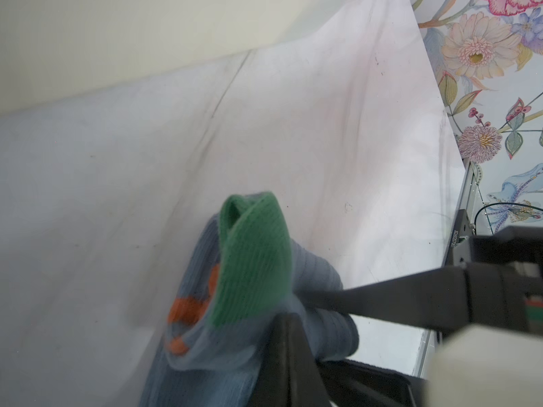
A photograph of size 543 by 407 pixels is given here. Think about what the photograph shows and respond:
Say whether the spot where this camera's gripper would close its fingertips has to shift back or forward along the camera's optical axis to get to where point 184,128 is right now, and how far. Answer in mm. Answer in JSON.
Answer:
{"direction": "forward", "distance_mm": 28}

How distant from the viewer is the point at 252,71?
156mm

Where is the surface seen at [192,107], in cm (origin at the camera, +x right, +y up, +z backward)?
(-4.2, 4.9, -12.7)

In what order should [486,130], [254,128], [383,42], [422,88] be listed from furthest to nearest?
[486,130]
[422,88]
[383,42]
[254,128]

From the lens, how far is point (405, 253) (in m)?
0.254

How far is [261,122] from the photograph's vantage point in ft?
0.505

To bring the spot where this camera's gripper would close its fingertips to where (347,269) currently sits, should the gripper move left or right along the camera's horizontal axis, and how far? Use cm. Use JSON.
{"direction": "right", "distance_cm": 5.7}

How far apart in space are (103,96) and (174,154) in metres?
0.035

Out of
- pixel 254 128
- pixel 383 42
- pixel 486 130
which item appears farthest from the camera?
pixel 486 130

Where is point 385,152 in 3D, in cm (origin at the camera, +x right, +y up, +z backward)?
(13.5, 5.7, -26.0)

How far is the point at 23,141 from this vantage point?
0.088 m

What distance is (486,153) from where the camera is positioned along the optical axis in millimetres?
511

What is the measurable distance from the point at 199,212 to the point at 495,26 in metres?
0.651

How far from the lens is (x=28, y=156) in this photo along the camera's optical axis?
3.47 inches

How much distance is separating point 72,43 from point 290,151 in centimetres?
12.0

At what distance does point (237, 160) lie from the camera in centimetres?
13.9

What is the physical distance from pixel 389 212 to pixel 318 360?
18.7 cm

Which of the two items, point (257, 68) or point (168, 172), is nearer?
point (168, 172)

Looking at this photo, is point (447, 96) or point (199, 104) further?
point (447, 96)

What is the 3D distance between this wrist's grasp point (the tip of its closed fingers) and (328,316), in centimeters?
2.6

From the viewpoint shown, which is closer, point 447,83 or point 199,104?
point 199,104

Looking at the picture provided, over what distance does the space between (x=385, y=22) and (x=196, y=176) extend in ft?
1.241

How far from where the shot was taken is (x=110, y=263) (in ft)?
0.320

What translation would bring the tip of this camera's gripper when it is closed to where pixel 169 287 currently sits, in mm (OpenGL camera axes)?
(-52, 13, -14)

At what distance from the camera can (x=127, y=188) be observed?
104 millimetres

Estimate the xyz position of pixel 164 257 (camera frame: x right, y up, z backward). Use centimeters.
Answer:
(-4.9, -2.3, -10.9)
